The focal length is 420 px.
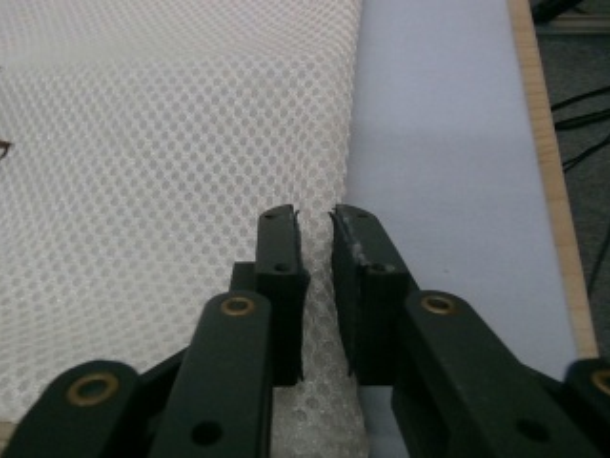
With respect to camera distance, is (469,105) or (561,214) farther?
(469,105)

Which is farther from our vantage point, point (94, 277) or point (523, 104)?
point (523, 104)

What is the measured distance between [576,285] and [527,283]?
1.2 centimetres

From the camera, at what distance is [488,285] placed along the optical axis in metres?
0.110

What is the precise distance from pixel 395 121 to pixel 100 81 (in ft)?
0.351

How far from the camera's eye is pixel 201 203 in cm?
11.5

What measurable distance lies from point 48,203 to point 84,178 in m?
0.016

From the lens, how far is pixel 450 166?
0.127m

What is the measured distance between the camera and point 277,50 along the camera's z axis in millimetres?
150

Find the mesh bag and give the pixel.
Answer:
(126,191)

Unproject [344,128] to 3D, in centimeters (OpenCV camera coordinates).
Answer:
(1.2, -3.2, 13.3)

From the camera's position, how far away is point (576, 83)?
925 millimetres

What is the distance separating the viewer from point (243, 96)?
0.129 m

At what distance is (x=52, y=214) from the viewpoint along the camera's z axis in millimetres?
122

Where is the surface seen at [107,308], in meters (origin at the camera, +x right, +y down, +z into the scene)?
(-0.050, 0.020, 0.102)

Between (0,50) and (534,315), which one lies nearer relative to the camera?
(534,315)

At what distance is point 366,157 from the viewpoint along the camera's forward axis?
13.2 cm

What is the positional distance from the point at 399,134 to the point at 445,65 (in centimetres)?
3.6
